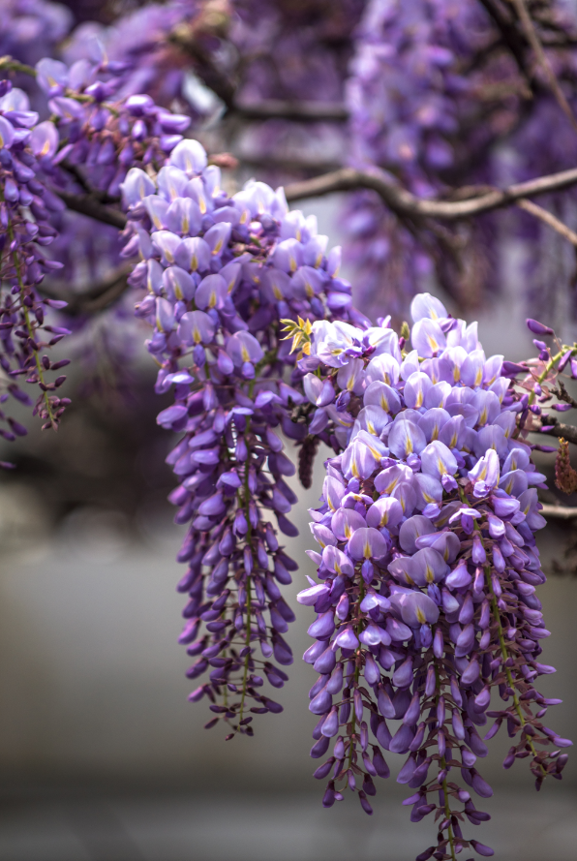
How far is the drooping flower chain at (229, 402) from where the picture was taken (inches)? Just the number.
18.0
Depth of the spot at pixel (203, 297) from the viewer (inches)? Just the number.
17.7
Looking at this photo, what's the depth of the green stem at (247, 583) (inches)? Just the number.
17.3
If you stretched a string from the drooping flower chain at (229, 402) straight to the green stem at (247, 583), how long would it be (inches)? Just the number.
3.0
Based on this photo, what's the distance between the spot at pixel (203, 297) and the spot at pixel (424, 644) (inches)? Just the number.
6.5
